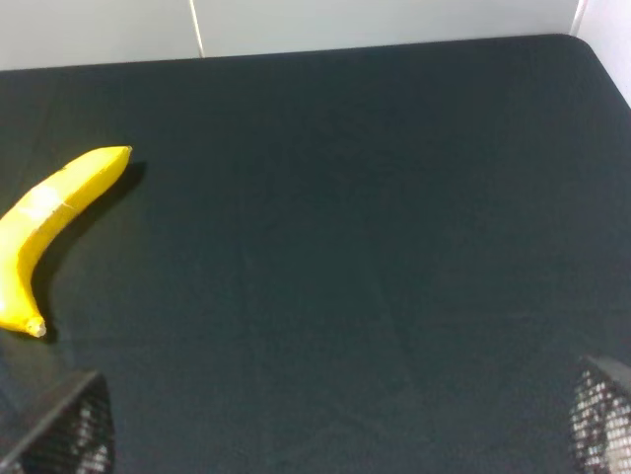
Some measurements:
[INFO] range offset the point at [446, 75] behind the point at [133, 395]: 25.6 cm
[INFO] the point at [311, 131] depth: 60.3 cm
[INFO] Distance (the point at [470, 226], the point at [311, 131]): 18.9 cm
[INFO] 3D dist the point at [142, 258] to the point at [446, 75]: 38.8 cm
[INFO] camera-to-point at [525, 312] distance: 45.7 cm
